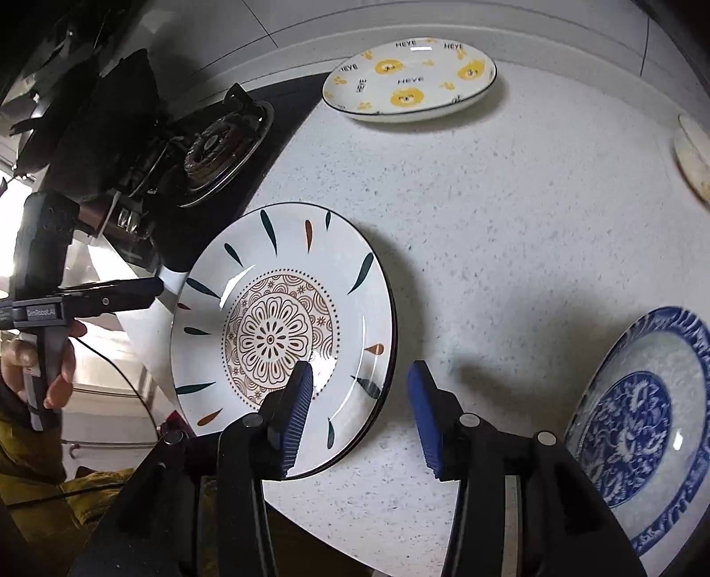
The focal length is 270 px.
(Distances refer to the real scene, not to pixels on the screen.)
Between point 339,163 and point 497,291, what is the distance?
19.3 cm

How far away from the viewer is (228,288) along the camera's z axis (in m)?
0.240

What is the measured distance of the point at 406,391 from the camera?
0.566 feet

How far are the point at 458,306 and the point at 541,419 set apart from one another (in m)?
0.098

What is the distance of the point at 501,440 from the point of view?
0.220 feet

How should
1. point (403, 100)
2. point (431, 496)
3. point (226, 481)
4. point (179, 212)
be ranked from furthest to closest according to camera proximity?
1. point (179, 212)
2. point (403, 100)
3. point (431, 496)
4. point (226, 481)

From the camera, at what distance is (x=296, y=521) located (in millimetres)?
168

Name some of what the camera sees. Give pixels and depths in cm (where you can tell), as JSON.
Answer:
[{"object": "bear-print plate", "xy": [408, 80], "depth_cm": 25.8}, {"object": "blue-patterned plate", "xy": [639, 422]}]

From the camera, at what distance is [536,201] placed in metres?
0.171

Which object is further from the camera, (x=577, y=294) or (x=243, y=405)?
(x=243, y=405)

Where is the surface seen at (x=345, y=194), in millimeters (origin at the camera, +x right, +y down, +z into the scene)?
(-7, -94, 238)

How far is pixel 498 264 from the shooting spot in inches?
6.77

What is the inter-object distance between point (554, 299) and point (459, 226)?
0.089 meters

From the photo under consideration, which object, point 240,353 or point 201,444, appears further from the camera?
point 240,353

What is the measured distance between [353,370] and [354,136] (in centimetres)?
23.5

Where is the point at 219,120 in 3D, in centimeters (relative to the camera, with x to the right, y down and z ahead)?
(-20.0, -26.4, 30.9)

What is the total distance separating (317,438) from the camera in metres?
0.170

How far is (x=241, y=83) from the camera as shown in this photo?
45.3 cm
